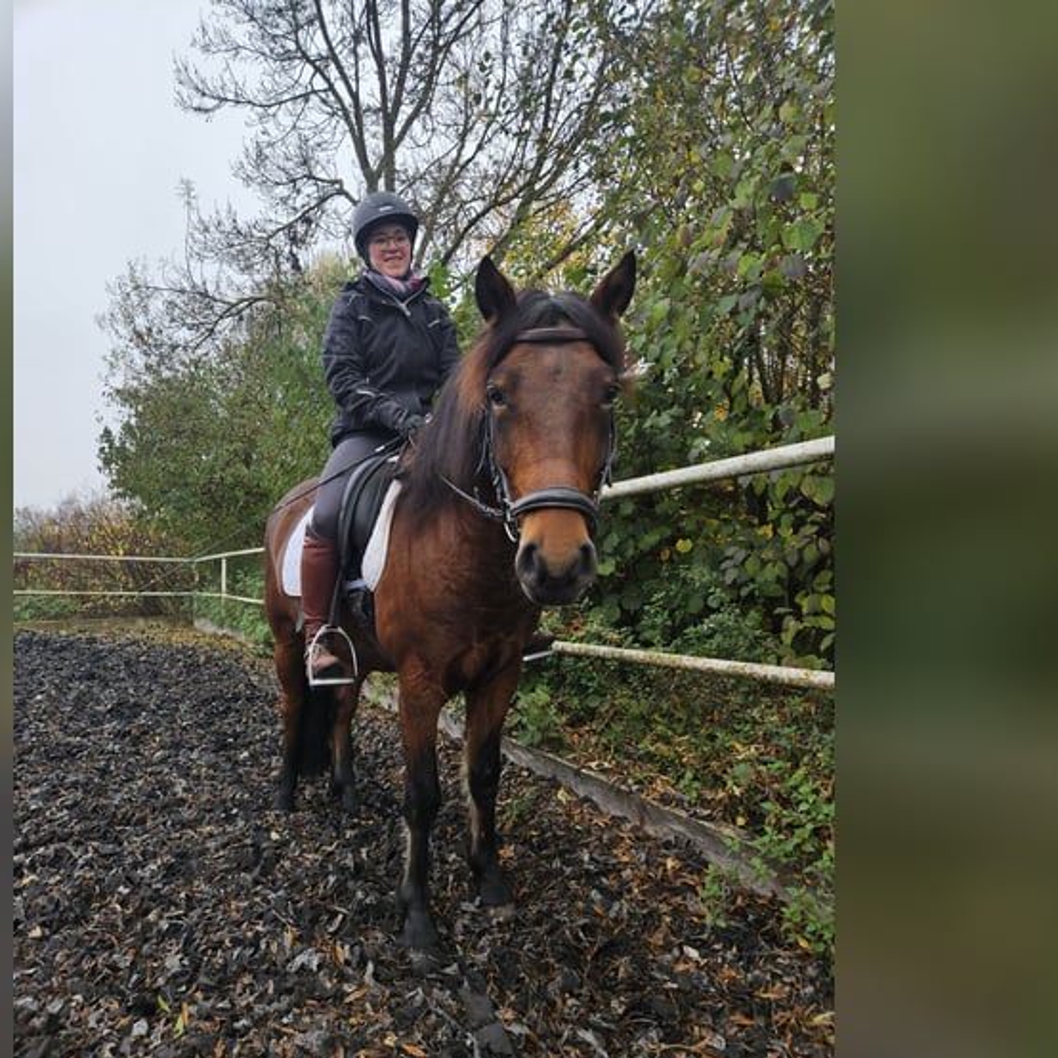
**Depth to the brown riding boot seen at column 319, row 610, please. I need it in feet. A rough figure will do. Number only.**
7

**Which has the larger distance to the camera, the bay horse seen at column 466, row 562 or the woman rider seen at column 371, row 390?**
woman rider

